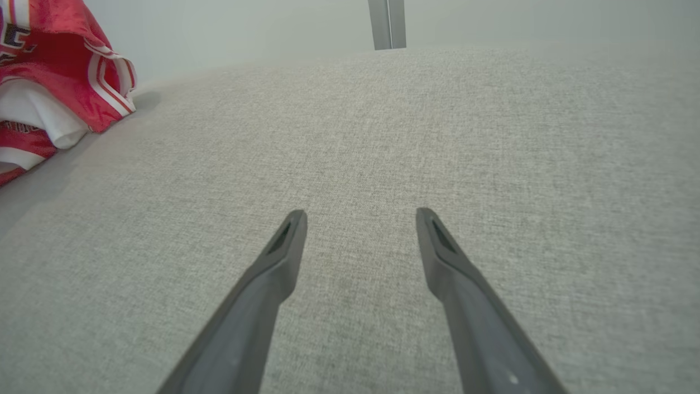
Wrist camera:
Question: Looking at this photo, what's the depth of the surface at <615, 175>?
Answer: 13.0 centimeters.

Question: So how far away from us is the surface at <606, 160> in this picture?
Answer: 13.7 centimeters.

Question: Distance of the surface at <318, 366> from the lens?
Answer: 10.5 centimeters.

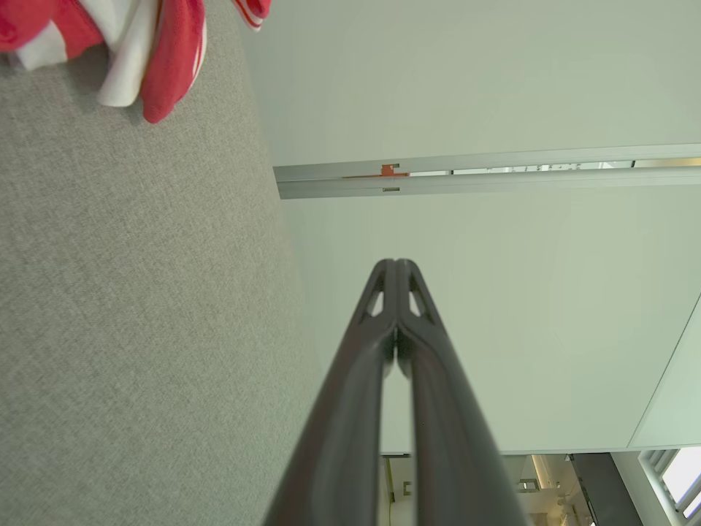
Question: Looking at this photo, what's the depth of the surface at <528, 270>?
Answer: 82.9 centimeters.

Question: So how far away from us is the surface at <301, 218> in this picture?
Answer: 81.0 centimeters.

Question: Distance of the surface at <529, 323> from the lens?
Answer: 91.7 centimeters.

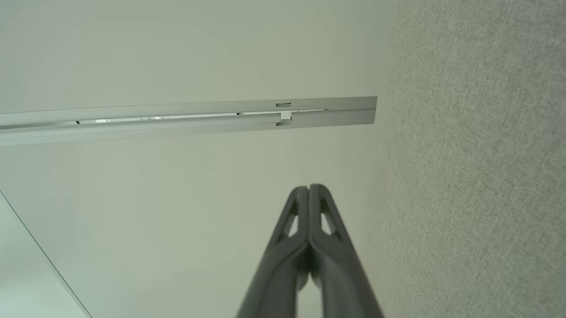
Question: Looking at this photo, what's the depth of the surface at <273, 44>?
Answer: 67.8 centimeters.

Question: So how far away from us is the surface at <141, 203> in this picture?
Answer: 83.6 centimeters.

Question: Distance of the surface at <124, 173> from the lens?
Answer: 78.9 centimeters.

